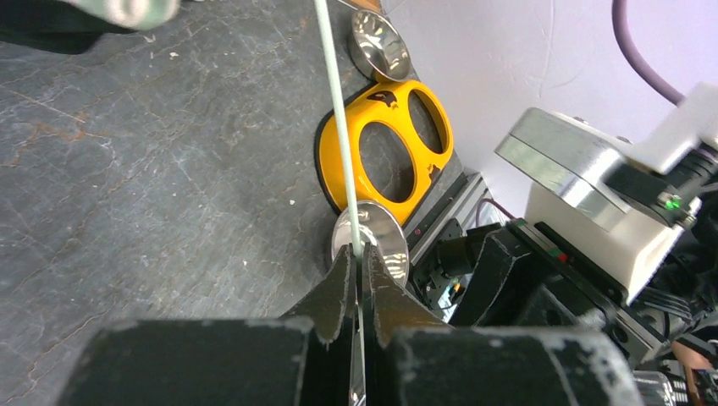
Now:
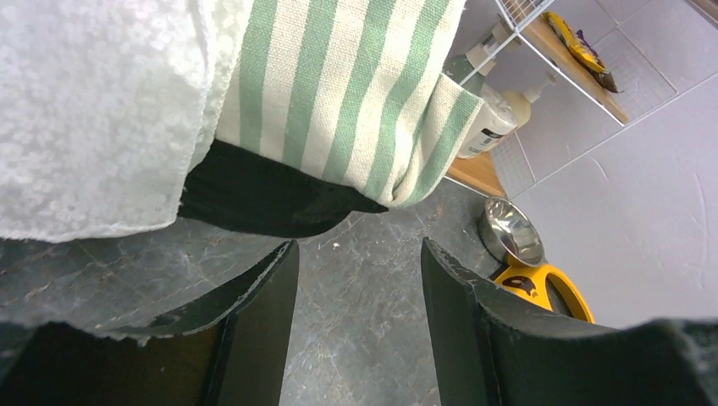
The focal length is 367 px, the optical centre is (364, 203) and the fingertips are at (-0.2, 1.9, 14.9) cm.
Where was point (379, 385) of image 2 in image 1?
[233, 185]
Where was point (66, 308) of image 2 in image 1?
out of view
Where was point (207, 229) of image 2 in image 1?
out of view
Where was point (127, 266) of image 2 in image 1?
out of view
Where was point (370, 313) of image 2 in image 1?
[220, 123]
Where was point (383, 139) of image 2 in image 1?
out of view
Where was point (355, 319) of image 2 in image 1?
[203, 128]
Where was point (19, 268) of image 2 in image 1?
out of view
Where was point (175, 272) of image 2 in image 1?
out of view
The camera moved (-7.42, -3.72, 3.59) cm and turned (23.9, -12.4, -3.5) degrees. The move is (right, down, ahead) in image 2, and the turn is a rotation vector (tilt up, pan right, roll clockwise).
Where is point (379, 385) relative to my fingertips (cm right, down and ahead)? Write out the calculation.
In image 1: (233, 185)
Lens distortion: small
With the camera's turn undone = (233, 185) rotated by (-23.9, 12.4, 3.5) degrees = (309, 336)
Disparity in x = 309 − 379 = -70 px
Pixels from centre = 309 − 364 = -55 px
Depth = (focal length × move right − pixels from centre × move ahead) ÷ disparity = (367 × (-7.42) − (-55) × 3.59) ÷ (-70) = (-2723.14 − (-197.45)) ÷ (-70) = -2525.69 ÷ (-70) = 36.1 cm
Right of the camera ≈ 1.5 cm
Down from the camera ≈ 18.1 cm
Offset = (right, down, depth) − fingertips = (1.5, 18.1, 36.1) − (-0.2, 1.9, 14.9) = (1.7, 16.2, 21.2) cm
Between the fingers? no
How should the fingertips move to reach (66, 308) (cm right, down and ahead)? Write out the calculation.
In image 1: out of view, so can't triangulate
Depth ≈ 24.2 cm
Right of the camera ≈ -20.0 cm
Down from the camera ≈ 7.0 cm
Offset = (right, down, depth) − fingertips = (-20.0, 7.0, 24.2) − (-0.2, 1.9, 14.9) = (-19.8, 5.1, 9.3) cm
Between the fingers? no
